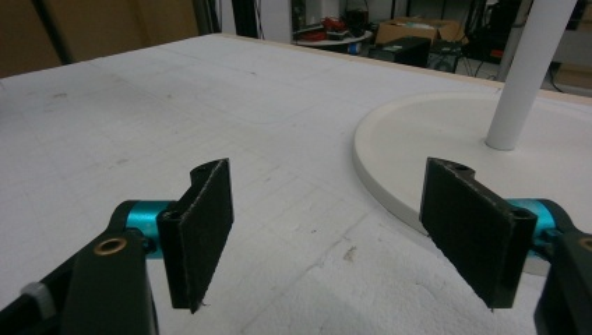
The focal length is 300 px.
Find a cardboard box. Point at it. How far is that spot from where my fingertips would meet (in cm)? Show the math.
Where the fingertips would meet: pixel (319, 184), depth ~ 11.2 cm
Cardboard box: pixel (434, 30), depth ~ 219.3 cm
Ahead = object depth - fingertip depth = 219.3 - 11.2 = 208.1 cm
Right of the fingertips ~ 100.5 cm
Down from the fingertips ~ -100.5 cm
Distance = sqrt(ahead**2 + right**2 + down**2) = sqrt(208.1**2 + 100.5**2 + (-100.5)**2) = 252.0 cm
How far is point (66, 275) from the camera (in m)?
0.062
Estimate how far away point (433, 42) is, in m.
1.837
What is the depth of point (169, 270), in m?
0.069
